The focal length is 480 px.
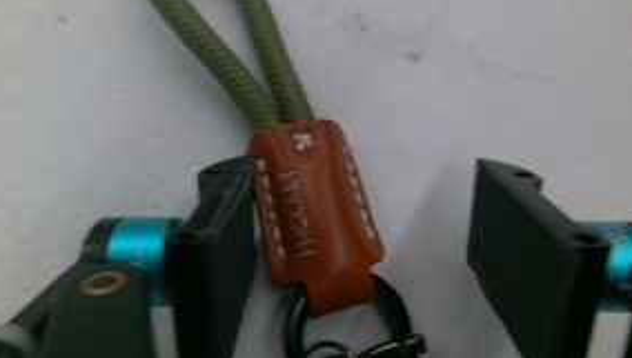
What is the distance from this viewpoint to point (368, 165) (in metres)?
0.118

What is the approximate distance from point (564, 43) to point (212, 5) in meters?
0.095

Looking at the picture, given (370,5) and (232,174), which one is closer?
(232,174)

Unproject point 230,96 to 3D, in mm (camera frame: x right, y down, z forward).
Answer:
(-20, -19, 113)

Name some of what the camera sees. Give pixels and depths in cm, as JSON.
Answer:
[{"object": "brown leather tag", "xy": [314, 212], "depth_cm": 9.9}]

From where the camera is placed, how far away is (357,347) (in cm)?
10.4

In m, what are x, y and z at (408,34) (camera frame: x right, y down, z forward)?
(0.025, -0.038, 0.128)

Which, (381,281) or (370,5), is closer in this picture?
(381,281)

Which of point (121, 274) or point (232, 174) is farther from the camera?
point (232, 174)

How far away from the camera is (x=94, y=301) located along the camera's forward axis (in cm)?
6.1

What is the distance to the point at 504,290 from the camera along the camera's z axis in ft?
0.272

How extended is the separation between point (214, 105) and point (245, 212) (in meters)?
0.037

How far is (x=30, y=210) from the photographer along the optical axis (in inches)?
4.38

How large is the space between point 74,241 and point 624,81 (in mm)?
143

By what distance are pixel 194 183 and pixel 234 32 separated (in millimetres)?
42

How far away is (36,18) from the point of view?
0.124 meters

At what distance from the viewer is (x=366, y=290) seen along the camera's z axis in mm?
97

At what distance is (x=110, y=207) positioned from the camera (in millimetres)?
112
